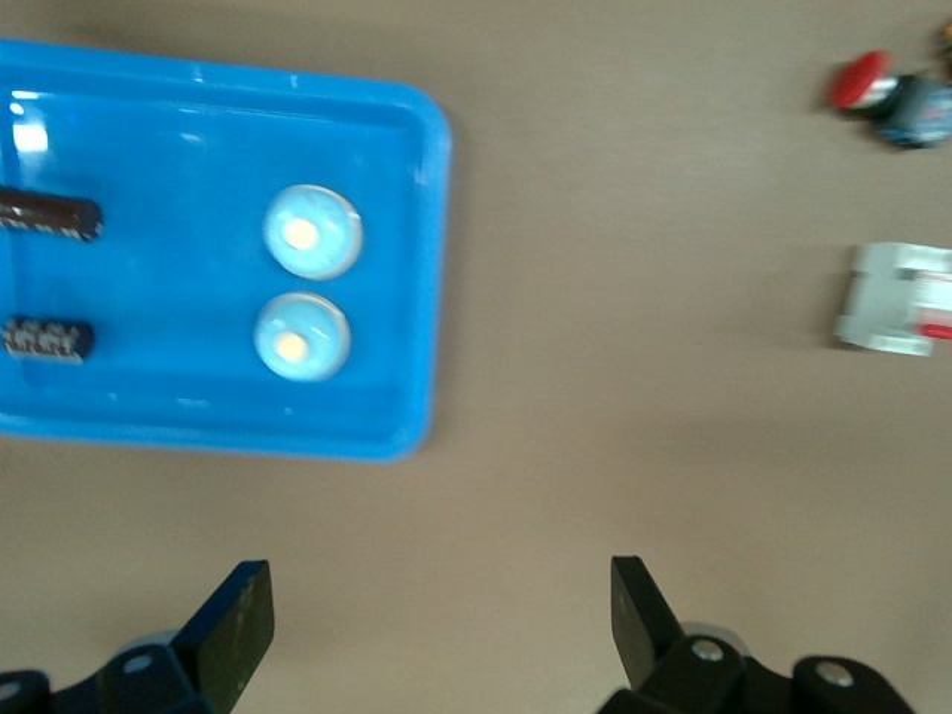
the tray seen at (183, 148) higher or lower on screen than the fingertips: higher
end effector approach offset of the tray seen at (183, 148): 25.8 centimetres
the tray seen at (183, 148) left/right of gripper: left
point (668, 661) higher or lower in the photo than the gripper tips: lower
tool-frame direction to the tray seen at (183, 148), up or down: up
